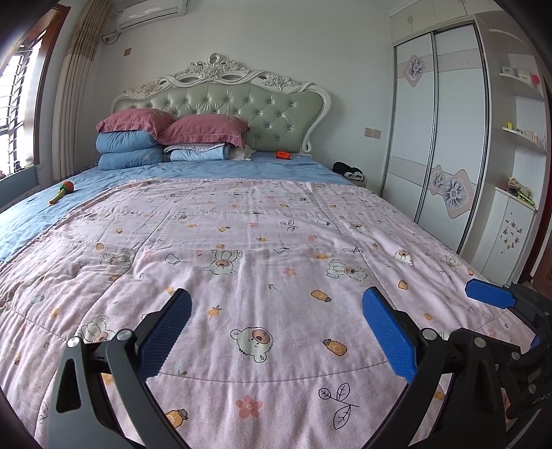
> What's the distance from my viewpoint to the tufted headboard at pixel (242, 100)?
Roughly 1.57 m.
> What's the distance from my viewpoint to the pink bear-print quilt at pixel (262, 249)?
Roughly 0.32 m.
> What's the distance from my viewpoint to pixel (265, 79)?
Roughly 1.53 m.
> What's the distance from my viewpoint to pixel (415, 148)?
Roughly 1.53 m.
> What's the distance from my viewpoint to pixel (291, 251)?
Roughly 0.32 m.
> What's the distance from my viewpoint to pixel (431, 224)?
Roughly 1.41 m.
